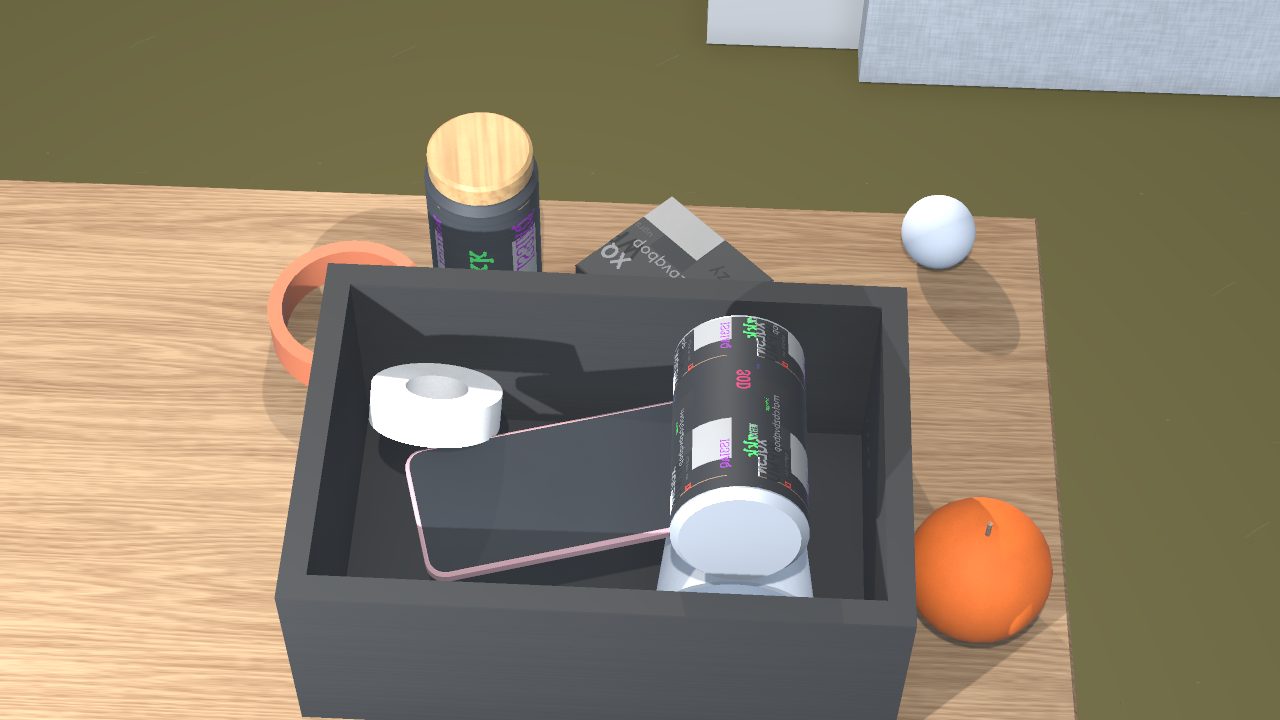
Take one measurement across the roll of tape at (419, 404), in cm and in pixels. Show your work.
Physical size ≈ 6.5 cm
Endpoints: (370, 400), (500, 411)
Size in pixels = sqrt((500 - 370)^2 + (411 - 400)^2) = 130 px
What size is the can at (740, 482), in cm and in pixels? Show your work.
Physical size ≈ 13.3 cm
Endpoints: (740, 315), (740, 579)
Size in pixels = 579 - 315 = 264 px
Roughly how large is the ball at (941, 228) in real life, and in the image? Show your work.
Physical size ≈ 4.2 cm
Endpoints: (912, 257), (964, 206)
Size in pixels = sqrt((964 - 912)^2 + (257 - 206)^2) = 73 px
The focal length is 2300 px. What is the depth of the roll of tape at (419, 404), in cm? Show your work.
Distance = focal length * physical size / size in pixels = 2300 * 6.5 / 130 = 115.0 cm
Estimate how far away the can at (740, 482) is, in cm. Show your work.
Distance = focal length * physical size / size in pixels = 2300 * 13.3 / 264 = 115.9 cm
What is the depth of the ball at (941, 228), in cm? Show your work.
Distance = focal length * physical size / size in pixels = 2300 * 4.2 / 73 = 132.3 cm
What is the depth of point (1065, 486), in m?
2.38
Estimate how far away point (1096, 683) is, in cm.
224.1
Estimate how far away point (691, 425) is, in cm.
110.3
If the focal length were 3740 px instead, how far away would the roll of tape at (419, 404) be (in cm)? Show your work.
Distance = focal length * physical size / size in pixels = 3740 * 6.5 / 130 = 187.0 cm
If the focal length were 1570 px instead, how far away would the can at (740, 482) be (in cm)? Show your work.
Distance = focal length * physical size / size in pixels = 1570 * 13.3 / 264 = 79.1 cm
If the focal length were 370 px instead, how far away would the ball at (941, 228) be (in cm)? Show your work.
Distance = focal length * physical size / size in pixels = 370 * 4.2 / 73 = 21.3 cm
